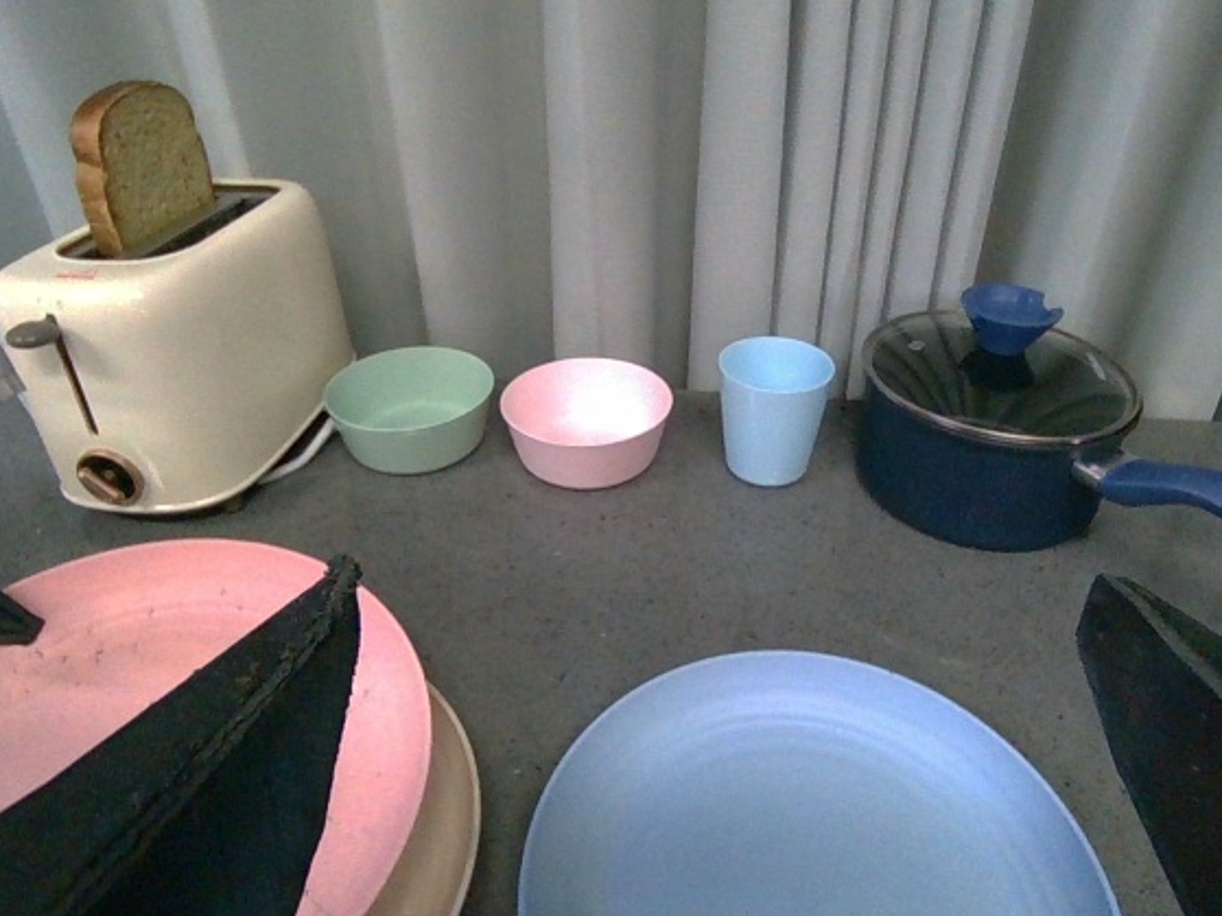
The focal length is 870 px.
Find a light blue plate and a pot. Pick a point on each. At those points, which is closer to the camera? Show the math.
Light blue plate: pixel (807, 785), depth: about 38.3 cm
Pot: pixel (1002, 416), depth: about 50.0 cm
Depths: 38.3 < 50.0
Closer to the camera: light blue plate
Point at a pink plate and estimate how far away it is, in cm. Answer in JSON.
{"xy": [138, 617], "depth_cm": 40.3}
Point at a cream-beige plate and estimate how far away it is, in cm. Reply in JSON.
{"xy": [429, 884], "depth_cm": 32.3}
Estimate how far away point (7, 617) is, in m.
0.38
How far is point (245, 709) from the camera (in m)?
0.07
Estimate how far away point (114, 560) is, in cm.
40.6
